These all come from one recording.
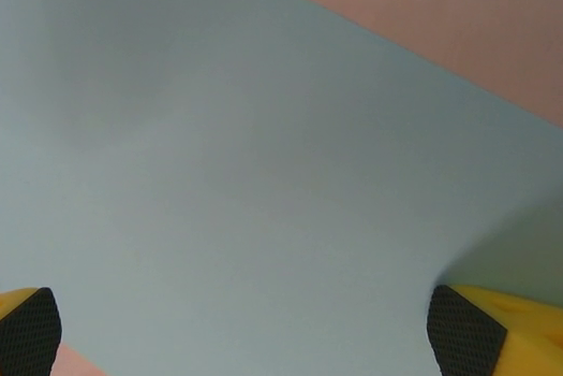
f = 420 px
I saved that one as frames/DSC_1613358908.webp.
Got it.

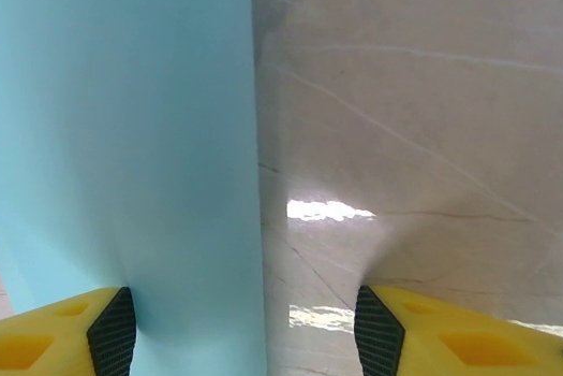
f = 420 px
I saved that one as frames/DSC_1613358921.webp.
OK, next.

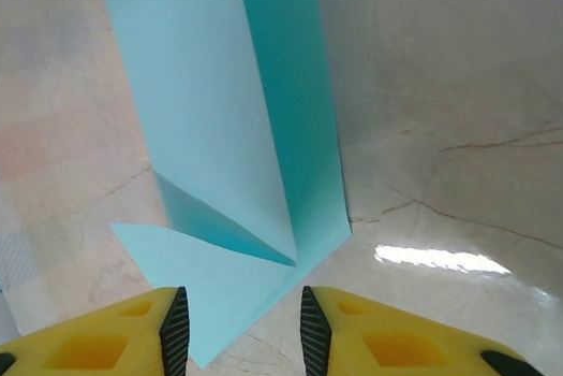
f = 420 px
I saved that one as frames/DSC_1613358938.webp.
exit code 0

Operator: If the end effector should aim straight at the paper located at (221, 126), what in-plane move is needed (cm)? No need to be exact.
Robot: 1 centimetre to the left; 2 centimetres up.
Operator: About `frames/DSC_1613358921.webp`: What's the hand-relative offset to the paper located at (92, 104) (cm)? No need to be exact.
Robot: 3 centimetres to the left; 4 centimetres up; 2 centimetres forward.
